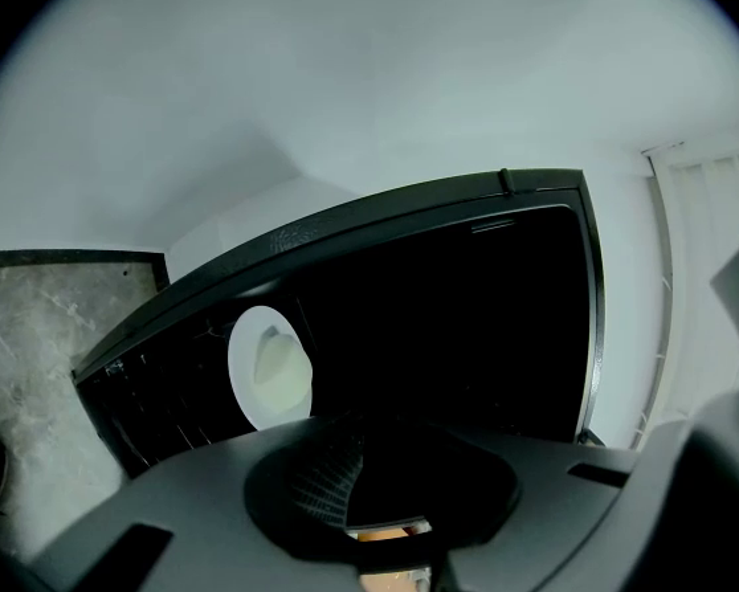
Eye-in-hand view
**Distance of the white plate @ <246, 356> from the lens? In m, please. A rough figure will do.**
approx. 0.16 m

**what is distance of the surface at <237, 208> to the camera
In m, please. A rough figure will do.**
approx. 0.50 m

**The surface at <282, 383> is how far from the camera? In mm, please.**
approx. 177 mm

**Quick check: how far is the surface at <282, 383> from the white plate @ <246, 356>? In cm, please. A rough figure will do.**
approx. 4 cm

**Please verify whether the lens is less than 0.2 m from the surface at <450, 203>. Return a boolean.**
true

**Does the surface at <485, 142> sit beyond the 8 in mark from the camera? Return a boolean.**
true

